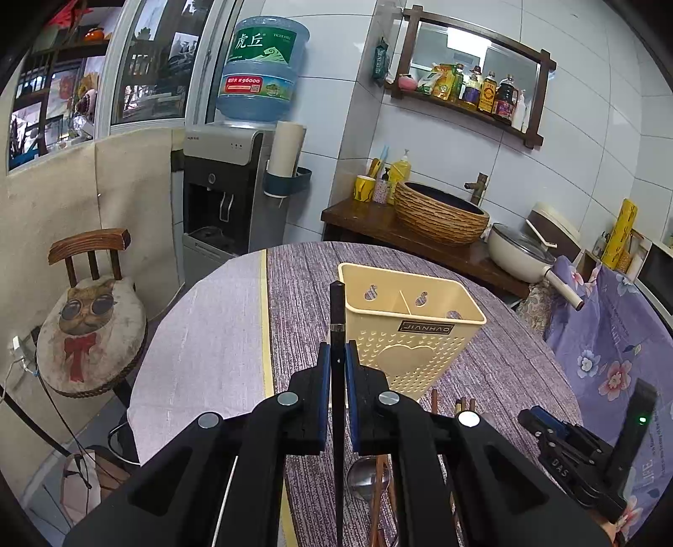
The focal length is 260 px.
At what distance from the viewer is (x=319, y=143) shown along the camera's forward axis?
0.818m

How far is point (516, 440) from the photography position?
0.253 metres

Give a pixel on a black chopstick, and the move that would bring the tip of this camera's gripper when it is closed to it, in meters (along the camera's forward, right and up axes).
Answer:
(337, 306), offset (-0.019, 0.000, 0.024)

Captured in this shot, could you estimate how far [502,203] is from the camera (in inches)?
39.52

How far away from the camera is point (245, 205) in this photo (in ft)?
2.373

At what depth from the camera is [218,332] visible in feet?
1.073

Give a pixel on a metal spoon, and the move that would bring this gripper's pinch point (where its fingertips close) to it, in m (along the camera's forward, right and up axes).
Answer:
(361, 475), offset (0.064, 0.023, -0.149)

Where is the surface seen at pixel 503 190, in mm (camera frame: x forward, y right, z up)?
(974, 781, 434)

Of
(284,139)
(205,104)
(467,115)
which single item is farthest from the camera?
(467,115)

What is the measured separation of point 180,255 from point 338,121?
79.2 centimetres

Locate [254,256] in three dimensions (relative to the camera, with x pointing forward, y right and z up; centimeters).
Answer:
(50.6, -16.9, 5.3)

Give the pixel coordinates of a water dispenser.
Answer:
(222, 202)

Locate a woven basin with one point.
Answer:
[437,214]

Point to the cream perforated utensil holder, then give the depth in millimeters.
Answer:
(403, 332), 208 millimeters

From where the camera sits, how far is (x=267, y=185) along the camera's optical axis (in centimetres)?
72.2

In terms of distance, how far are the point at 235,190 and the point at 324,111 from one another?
0.414 meters

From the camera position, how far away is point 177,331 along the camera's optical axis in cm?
30.6

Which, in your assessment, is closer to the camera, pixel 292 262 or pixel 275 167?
pixel 292 262

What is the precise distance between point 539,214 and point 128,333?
1.392 m

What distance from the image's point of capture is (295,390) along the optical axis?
85 millimetres

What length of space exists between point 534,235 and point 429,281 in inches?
34.25

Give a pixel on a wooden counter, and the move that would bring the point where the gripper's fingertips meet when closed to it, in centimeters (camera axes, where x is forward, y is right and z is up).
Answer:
(378, 222), offset (73.8, 14.3, 24.2)

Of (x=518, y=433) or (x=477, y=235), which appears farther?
(x=477, y=235)
